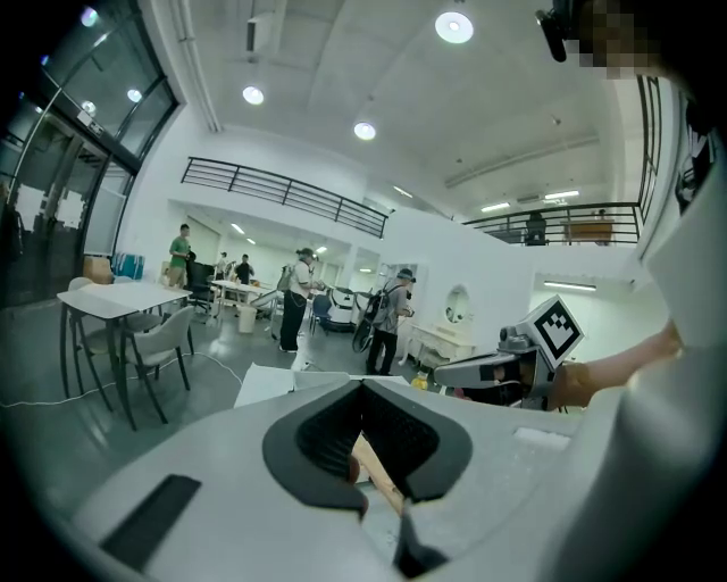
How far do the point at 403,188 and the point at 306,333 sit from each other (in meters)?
5.61

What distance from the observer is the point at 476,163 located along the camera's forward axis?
165.58 inches

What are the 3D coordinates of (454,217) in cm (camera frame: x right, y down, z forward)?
(402.3, -326.5, 660.1)

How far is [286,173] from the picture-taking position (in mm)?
4116

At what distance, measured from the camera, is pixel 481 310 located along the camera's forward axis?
221.4cm

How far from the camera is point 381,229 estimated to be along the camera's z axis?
5378mm

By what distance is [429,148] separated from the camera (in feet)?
14.11

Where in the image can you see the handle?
(379, 480)

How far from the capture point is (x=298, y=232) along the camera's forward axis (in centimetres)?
462.3

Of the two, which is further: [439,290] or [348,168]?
[348,168]

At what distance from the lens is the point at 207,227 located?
570.4 cm

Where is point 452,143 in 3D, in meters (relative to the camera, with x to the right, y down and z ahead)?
(2.716, -4.485, 3.852)

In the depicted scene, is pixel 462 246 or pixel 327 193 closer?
pixel 462 246

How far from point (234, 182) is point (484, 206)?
901.1 centimetres

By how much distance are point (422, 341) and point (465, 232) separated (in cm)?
203.3

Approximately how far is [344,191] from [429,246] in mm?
3242

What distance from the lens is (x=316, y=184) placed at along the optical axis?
4.49 meters

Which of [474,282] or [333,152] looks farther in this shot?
[333,152]
